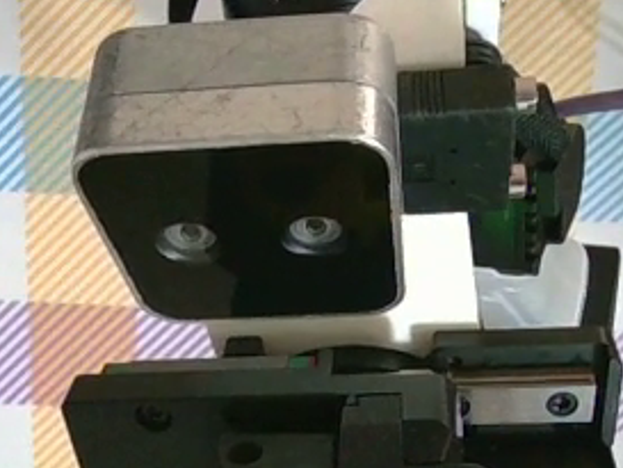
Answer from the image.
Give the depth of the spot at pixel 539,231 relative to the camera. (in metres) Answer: ~0.276 m
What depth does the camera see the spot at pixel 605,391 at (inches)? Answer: ~6.4 in
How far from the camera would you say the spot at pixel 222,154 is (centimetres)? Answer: ~11.7 cm
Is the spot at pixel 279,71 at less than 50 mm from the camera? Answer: no
